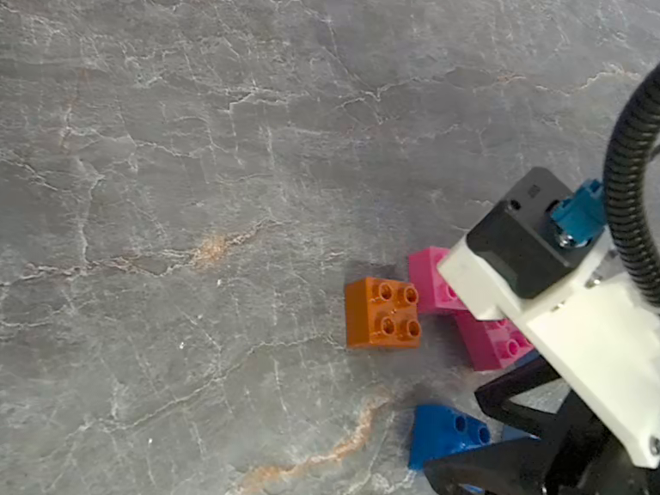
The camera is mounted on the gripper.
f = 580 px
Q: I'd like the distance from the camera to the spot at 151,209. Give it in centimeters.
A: About 26.3 cm.
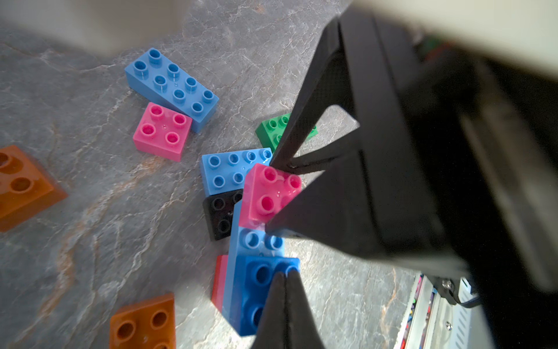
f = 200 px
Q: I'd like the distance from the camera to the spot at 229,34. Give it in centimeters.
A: About 23.1 cm.
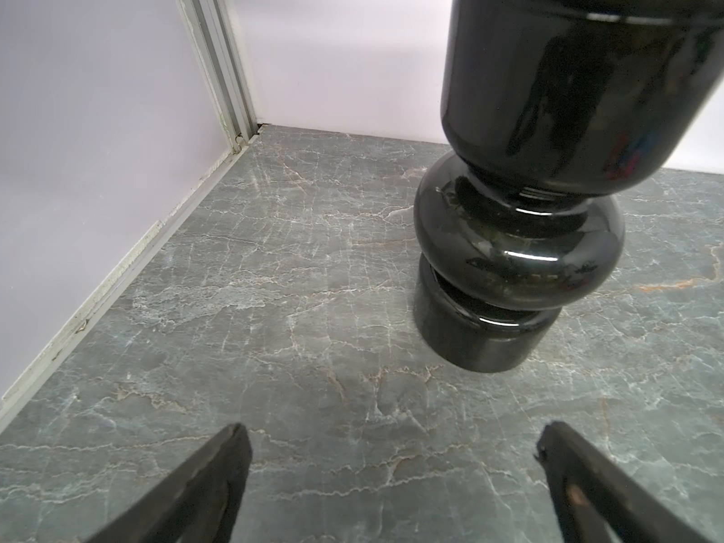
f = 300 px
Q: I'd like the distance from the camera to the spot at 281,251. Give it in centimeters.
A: About 27.0 cm.
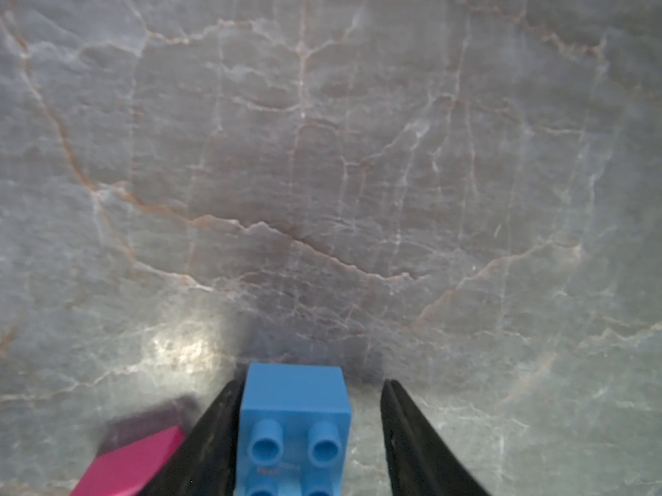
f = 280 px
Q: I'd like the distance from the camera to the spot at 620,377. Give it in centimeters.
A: About 11.6 cm.
